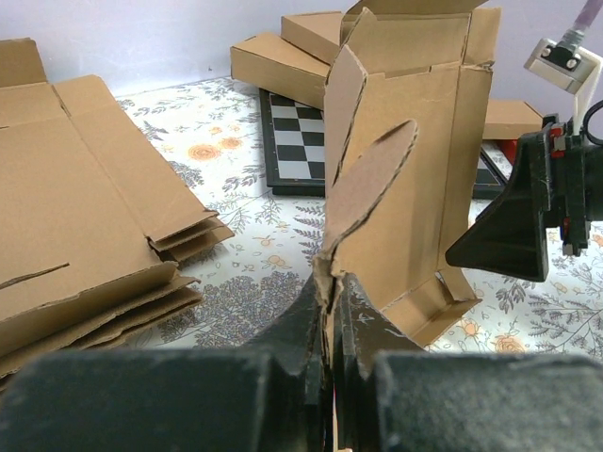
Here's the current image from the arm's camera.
viewer distance to the spot at pixel (506, 258): 0.28m
depth at the spot at pixel (514, 233): 0.27m
depth of the spot at pixel (381, 116): 0.25m
depth to the spot at pixel (431, 47): 0.24m
